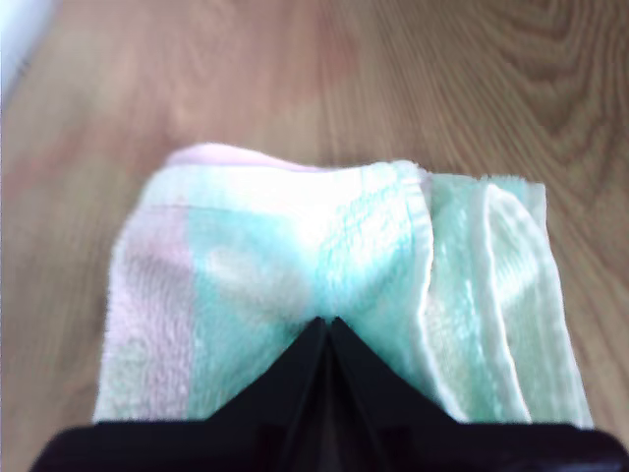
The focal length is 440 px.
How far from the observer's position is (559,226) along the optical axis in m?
0.152

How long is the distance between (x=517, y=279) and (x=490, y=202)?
22 millimetres

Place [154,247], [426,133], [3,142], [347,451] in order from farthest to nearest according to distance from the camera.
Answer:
[3,142]
[426,133]
[154,247]
[347,451]

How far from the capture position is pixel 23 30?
0.271 metres

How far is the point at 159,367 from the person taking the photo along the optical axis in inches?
4.55

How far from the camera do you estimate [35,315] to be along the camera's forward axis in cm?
16.4

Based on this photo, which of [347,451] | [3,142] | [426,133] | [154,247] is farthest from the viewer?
[3,142]

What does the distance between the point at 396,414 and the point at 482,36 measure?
0.618ft

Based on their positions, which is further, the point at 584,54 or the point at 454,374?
the point at 584,54

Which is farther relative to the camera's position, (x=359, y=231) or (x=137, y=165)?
(x=137, y=165)

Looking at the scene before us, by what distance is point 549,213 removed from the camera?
0.154 m

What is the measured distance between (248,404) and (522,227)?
0.084m

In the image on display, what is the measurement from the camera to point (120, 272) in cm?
12.6

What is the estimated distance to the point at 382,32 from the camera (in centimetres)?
22.0

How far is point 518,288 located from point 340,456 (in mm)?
62

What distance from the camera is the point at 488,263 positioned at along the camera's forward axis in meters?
0.113

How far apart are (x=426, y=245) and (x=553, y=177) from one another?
0.240ft

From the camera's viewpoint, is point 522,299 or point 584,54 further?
point 584,54

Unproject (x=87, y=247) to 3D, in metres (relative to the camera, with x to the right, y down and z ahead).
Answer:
(-0.092, 0.003, 0.177)

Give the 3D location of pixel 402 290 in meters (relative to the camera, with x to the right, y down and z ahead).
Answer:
(0.021, 0.014, 0.116)

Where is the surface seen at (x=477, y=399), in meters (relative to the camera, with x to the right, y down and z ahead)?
(0.036, 0.037, 0.103)

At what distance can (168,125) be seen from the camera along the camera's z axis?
0.204m

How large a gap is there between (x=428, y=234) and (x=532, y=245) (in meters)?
0.027
